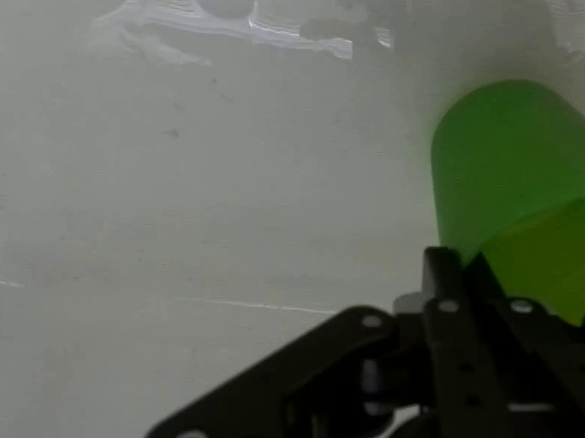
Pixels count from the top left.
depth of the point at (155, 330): 0.292 m
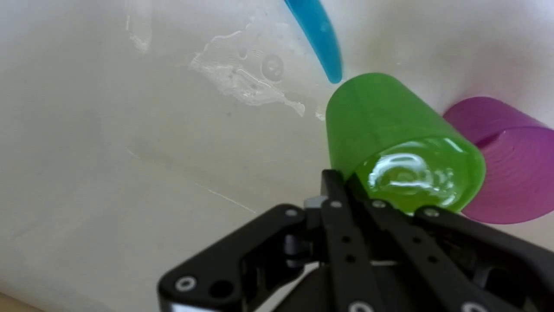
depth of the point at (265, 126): 0.315 m
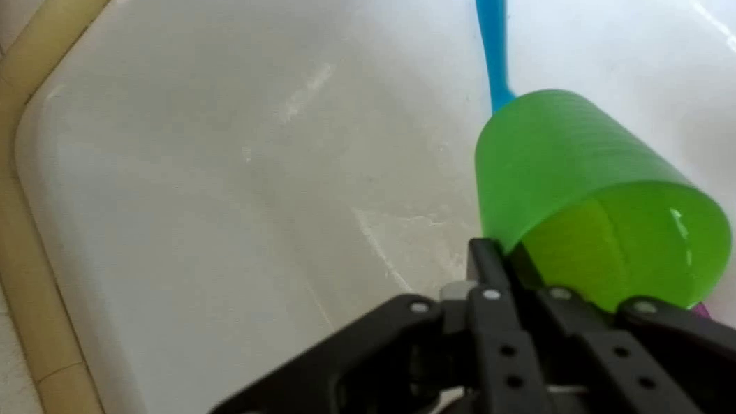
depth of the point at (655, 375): 0.087 m
